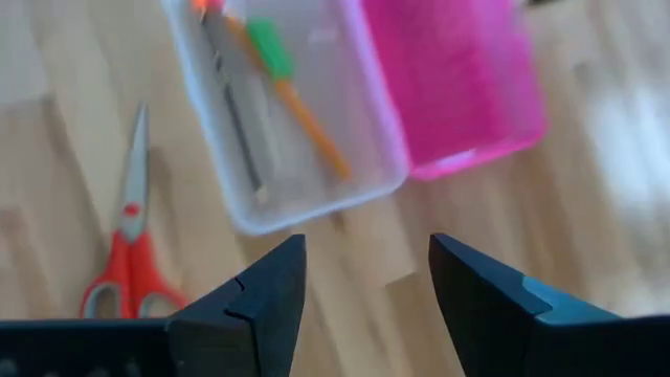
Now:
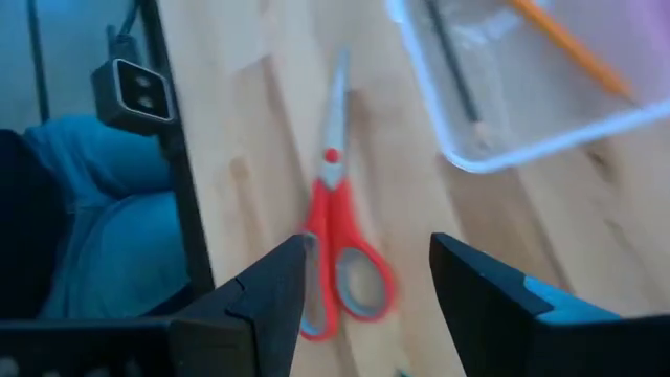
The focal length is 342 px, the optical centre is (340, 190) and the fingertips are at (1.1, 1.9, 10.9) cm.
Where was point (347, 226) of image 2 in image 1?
[149, 275]
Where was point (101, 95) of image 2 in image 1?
out of view
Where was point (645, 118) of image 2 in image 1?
[363, 198]
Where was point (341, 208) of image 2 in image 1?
[142, 259]
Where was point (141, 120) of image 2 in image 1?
out of view
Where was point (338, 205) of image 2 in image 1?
[139, 257]
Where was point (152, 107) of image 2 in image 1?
out of view
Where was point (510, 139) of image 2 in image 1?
[282, 206]
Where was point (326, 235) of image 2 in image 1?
[127, 283]
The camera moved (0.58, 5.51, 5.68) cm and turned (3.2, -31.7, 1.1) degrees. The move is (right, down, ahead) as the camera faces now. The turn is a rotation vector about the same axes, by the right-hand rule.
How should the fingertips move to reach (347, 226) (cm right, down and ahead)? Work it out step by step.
In image 1: (149, 275)
Lens distortion: small
Without the rotation = (149, 275) rotated by (-3.2, 31.7, -1.1) degrees = (356, 285)
Disparity in y = 285 - 226 = 59 px
Pixels from centre = 285 - 190 = 95 px
Depth = (focal length · move down - pixels from centre · move ahead) / disparity = (342 · 5.51 - 95 · 5.68) / 59 = (1884.42 - 539.6) / 59 = 1344.82 / 59 = 22.8 cm
Right of the camera = (x - centre x) · depth / focal length = (347 - 340) · 22.8 / 342 = 0.5 cm
Down from the camera = (y - centre y) · depth / focal length = (226 - 190) · 22.8 / 342 = 2.4 cm
Offset = (right, down, depth) - fingertips = (0.5, 2.4, 22.8) - (1.1, 1.9, 10.9) = (-0.6, 0.5, 11.9) cm
Would closing now pinch that exact spot? no
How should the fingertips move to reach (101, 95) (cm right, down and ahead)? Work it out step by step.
In image 1: out of view, so can't triangulate
Depth ≈ 24.3 cm
Right of the camera ≈ -17.3 cm
Down from the camera ≈ -6.8 cm
Offset = (right, down, depth) - fingertips = (-17.3, -6.8, 24.3) - (1.1, 1.9, 10.9) = (-18.4, -8.7, 13.4) cm
Would closing now pinch that exact spot? no
